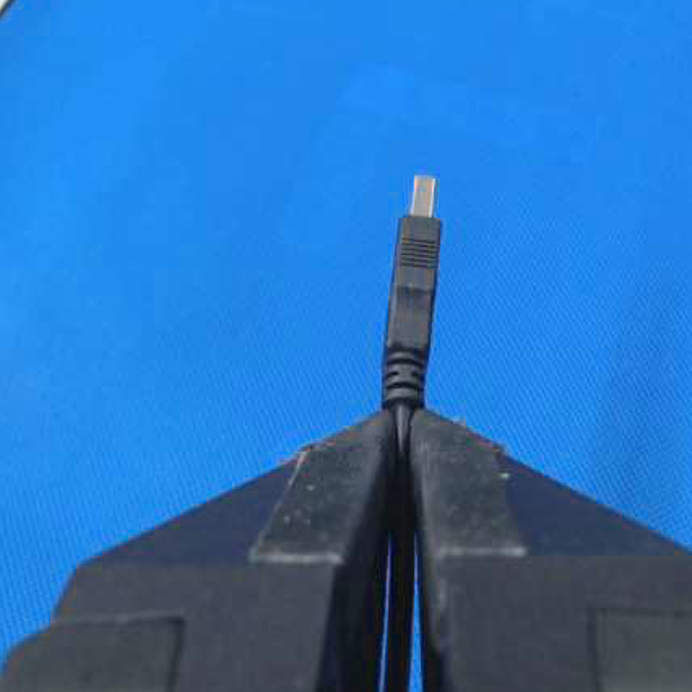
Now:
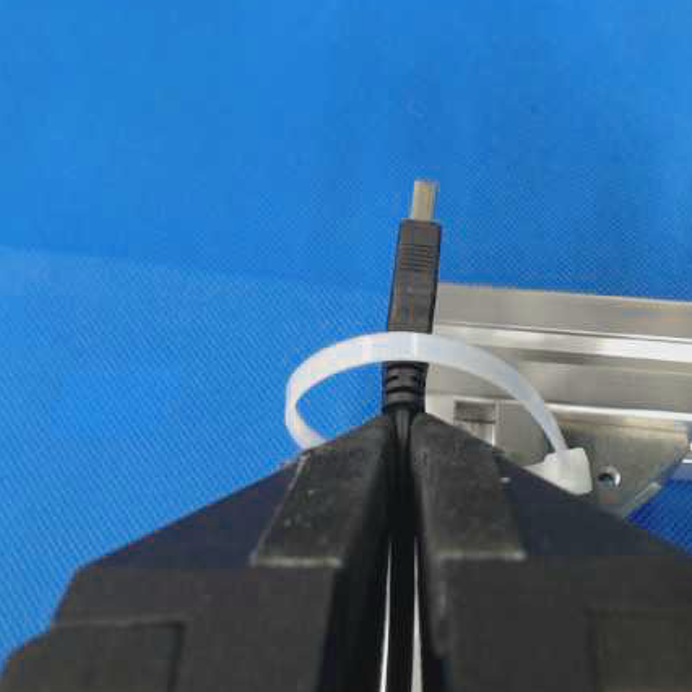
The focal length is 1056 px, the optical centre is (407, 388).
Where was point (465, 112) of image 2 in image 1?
out of view
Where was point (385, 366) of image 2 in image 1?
moved
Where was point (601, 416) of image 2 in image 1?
out of view
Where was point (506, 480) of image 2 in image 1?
on the gripper
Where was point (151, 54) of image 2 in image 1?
out of view
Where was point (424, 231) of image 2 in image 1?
moved
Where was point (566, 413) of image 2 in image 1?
out of view
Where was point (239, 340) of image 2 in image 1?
out of view
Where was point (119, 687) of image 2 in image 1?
on the gripper
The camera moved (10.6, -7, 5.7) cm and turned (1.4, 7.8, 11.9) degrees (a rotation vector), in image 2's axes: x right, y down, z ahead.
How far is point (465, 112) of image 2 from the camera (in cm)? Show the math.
In image 1: out of view, so can't triangulate
Depth ≈ 28.1 cm
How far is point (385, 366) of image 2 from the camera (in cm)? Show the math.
In image 1: it moved, so can't triangulate
Depth ≈ 15.1 cm
